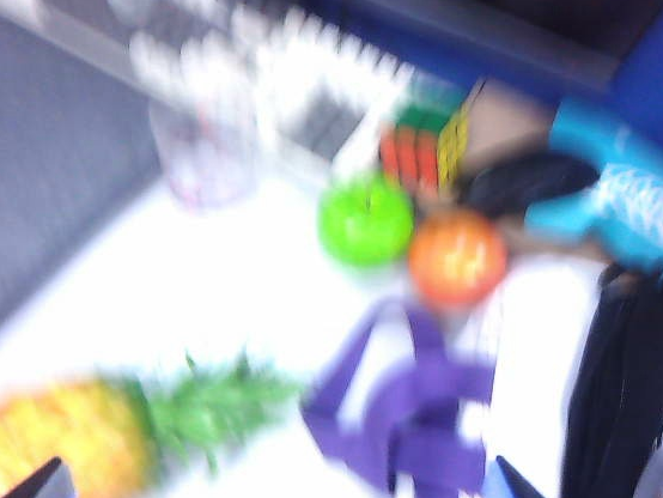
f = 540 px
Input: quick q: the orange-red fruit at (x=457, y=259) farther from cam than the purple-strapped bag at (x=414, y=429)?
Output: yes
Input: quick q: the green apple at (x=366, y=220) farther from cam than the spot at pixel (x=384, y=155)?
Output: no
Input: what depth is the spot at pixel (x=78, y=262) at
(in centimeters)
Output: ~43.1 cm
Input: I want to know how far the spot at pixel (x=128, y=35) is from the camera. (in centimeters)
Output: ~51.1 cm
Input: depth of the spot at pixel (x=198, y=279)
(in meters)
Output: ~0.440 m
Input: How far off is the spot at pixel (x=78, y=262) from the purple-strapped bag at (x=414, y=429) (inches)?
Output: ~11.3 in
